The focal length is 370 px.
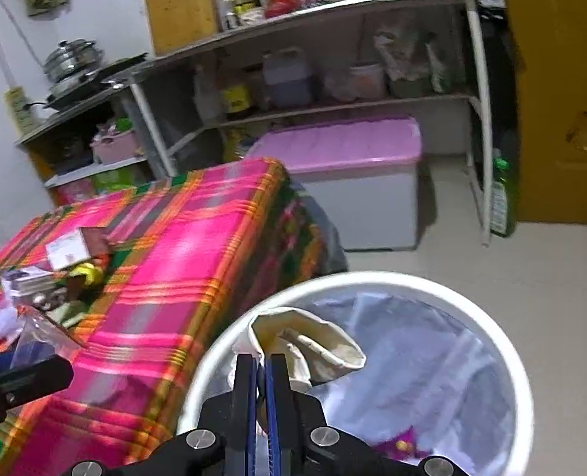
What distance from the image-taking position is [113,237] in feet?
1.478

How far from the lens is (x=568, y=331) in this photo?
2.214 ft

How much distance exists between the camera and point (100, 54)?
1.420 metres

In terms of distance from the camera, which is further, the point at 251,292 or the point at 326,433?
the point at 251,292

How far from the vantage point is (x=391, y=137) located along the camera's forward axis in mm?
982

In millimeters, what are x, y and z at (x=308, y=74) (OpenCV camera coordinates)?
(61, -557, 1157)

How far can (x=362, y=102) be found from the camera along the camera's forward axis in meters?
1.121

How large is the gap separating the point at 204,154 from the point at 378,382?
1258 mm

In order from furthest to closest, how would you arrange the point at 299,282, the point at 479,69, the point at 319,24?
1. the point at 319,24
2. the point at 479,69
3. the point at 299,282

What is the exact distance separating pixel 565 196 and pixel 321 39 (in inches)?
38.49

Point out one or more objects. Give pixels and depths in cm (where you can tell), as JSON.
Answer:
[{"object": "table", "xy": [164, 256], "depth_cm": 36.9}, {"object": "clear plastic bag", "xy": [39, 336]}, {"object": "cream paper wrapper", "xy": [306, 342]}]

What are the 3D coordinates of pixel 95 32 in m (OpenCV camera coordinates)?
(-0.898, -1.015, 1.360)

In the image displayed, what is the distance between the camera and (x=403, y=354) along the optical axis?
30.8 cm

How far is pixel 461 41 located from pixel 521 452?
48.28 inches

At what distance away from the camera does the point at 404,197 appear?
0.950 m

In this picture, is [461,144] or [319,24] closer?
[319,24]

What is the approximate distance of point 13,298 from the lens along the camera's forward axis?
0.312 meters

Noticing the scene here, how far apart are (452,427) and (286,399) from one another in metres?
0.274
